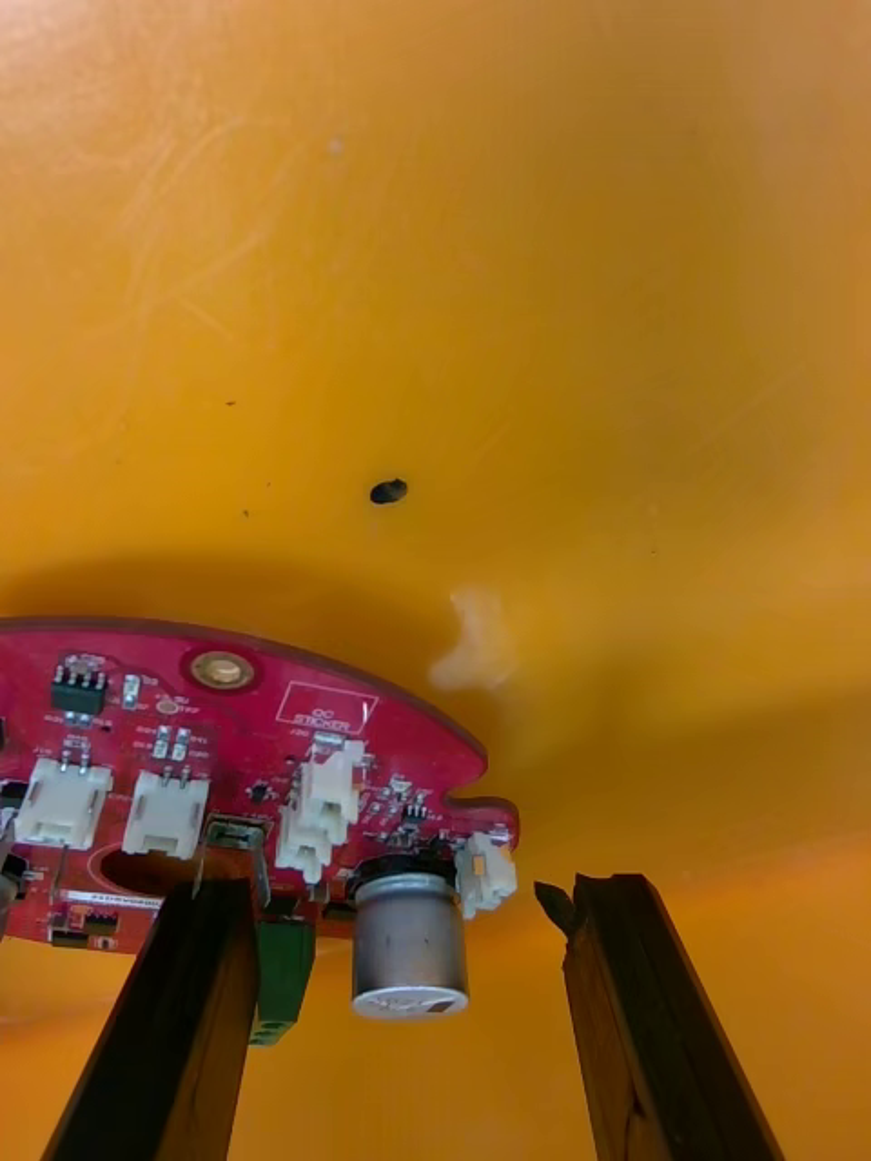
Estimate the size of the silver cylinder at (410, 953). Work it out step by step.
Physical span ~ 2.0 cm
Edges: (410, 873), (410, 1018)
Span in pixels = 1018 - 873 = 145 px
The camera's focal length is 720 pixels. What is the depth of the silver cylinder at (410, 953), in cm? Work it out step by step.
Distance = focal length * physical span / span in pixels = 720 * 2.0 / 145 = 9.9 cm
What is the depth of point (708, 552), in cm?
8.7
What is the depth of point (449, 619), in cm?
9.0
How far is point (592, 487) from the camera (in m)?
0.08
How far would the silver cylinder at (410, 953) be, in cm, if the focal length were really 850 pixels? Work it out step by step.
Distance = focal length * physical span / span in pixels = 850 * 2.0 / 145 = 11.7 cm
